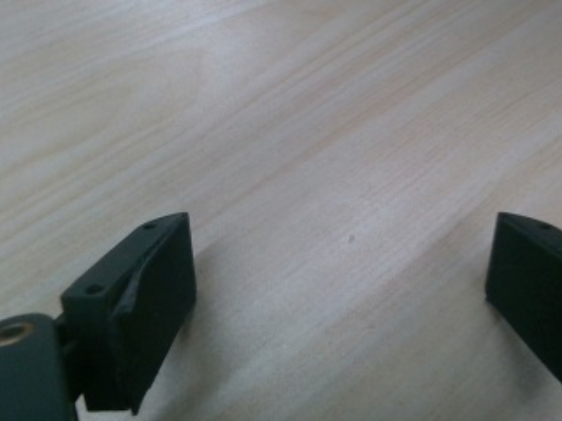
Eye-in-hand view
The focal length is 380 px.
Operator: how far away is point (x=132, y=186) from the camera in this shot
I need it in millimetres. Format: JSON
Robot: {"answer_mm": 121}
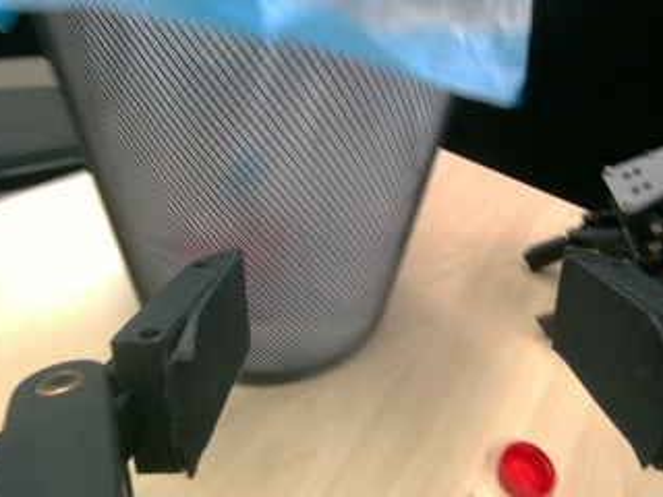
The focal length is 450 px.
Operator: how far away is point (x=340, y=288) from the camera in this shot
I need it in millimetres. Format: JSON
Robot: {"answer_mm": 260}
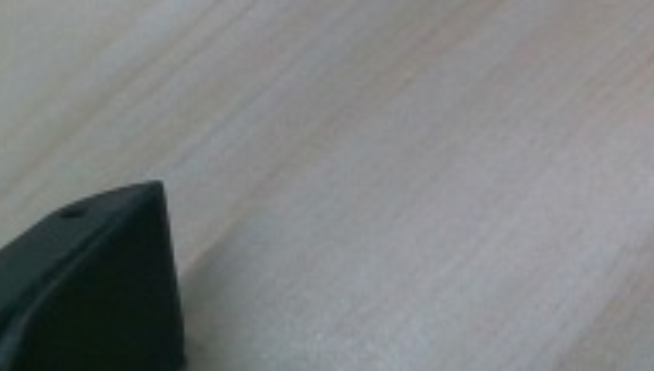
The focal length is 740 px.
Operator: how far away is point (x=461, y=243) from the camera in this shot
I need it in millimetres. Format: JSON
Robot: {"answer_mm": 102}
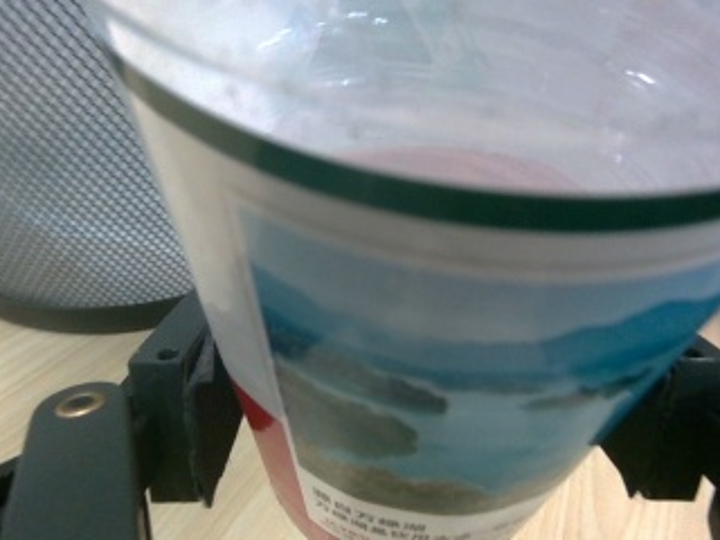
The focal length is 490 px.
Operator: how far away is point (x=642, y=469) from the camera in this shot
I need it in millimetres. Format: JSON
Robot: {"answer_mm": 77}
